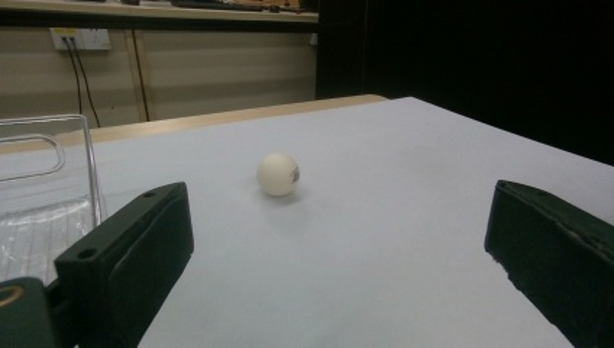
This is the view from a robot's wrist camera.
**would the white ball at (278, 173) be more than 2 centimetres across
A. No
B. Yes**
B

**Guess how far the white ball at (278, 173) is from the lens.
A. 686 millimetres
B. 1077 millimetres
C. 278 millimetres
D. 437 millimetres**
C

